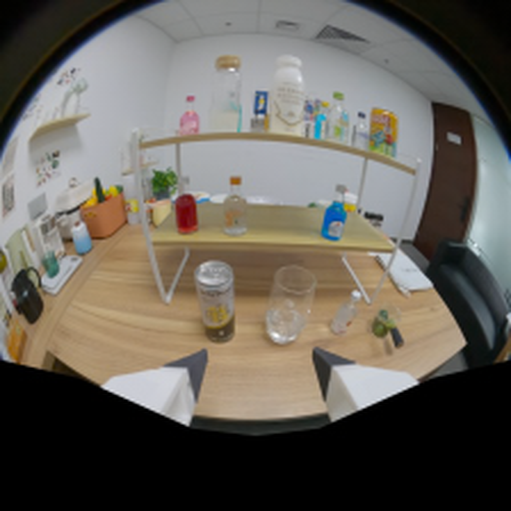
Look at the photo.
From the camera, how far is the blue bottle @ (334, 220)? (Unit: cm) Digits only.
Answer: 32.0
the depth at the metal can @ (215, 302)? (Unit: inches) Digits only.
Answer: 10.7
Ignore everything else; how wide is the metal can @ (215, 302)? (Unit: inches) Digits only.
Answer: 2.0
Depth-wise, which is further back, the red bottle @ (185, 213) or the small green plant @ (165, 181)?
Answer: small green plant
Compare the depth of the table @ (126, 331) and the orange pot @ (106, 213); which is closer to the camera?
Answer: table
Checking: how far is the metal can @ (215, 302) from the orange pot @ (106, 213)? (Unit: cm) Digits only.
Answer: 64.6
